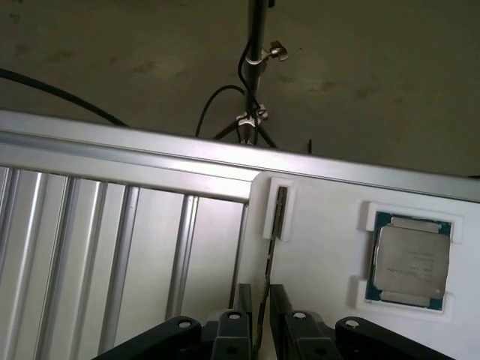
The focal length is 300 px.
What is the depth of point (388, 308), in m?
0.176
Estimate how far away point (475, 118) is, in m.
1.090
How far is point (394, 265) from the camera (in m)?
0.173
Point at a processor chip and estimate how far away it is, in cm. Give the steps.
Position in the image: (409, 271)
Endpoints: (403, 304), (415, 218)
Size in the image = sqrt((415 - 403)**2 + (304 - 218)**2) = 87 px
Actual size ~ 5.1 cm
Distance from the camera = focal length * actual size / size in the image = 300 * 5.1 / 87 = 17.6 cm
